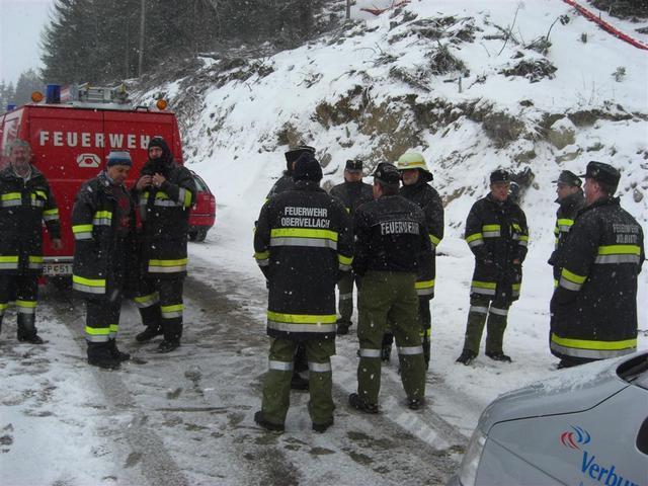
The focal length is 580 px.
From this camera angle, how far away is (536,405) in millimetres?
2133

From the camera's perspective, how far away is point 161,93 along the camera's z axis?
3134cm

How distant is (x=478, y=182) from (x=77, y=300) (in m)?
8.77

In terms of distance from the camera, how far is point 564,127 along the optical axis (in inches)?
503

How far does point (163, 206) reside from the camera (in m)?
5.91

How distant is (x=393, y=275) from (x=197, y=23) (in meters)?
32.6

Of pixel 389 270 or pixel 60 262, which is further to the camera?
pixel 60 262

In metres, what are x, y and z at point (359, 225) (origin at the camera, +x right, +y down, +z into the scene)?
(0.29, -0.14, 4.74)

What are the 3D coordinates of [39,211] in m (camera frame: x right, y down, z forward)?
(-2.93, -0.33, 6.00)

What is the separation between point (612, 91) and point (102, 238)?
489 inches

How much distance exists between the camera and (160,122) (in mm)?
8016

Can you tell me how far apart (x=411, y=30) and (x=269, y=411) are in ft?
55.8

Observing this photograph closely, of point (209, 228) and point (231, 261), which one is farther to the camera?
point (209, 228)

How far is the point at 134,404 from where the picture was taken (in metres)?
4.64

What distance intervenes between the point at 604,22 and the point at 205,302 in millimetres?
15083

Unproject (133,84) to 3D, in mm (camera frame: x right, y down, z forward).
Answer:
(-12172, -10106, 37062)

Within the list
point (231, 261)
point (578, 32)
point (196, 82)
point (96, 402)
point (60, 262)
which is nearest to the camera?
point (96, 402)

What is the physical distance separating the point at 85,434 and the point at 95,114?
4.81 metres

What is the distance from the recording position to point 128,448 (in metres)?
3.88

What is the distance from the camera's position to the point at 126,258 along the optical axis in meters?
6.06

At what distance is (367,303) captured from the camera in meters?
4.68

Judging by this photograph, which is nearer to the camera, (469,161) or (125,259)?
(125,259)

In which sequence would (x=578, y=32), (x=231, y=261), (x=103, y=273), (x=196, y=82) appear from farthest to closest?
(x=196, y=82)
(x=578, y=32)
(x=231, y=261)
(x=103, y=273)
